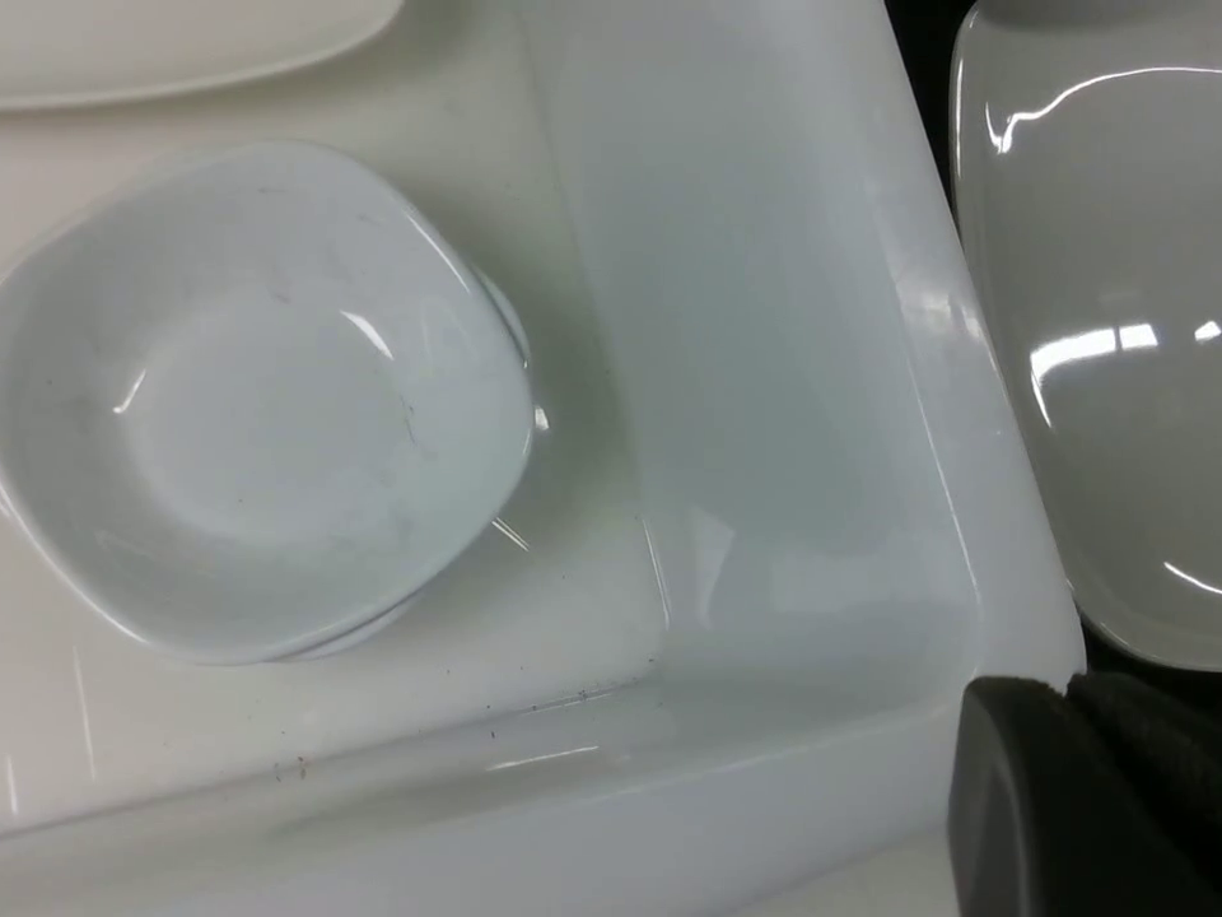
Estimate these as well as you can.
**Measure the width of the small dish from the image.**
Approximately 12.5 cm

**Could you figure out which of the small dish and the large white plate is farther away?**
The large white plate

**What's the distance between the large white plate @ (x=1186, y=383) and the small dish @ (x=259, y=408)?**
Approximately 30.7 cm

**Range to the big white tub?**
Approximately 25.7 cm

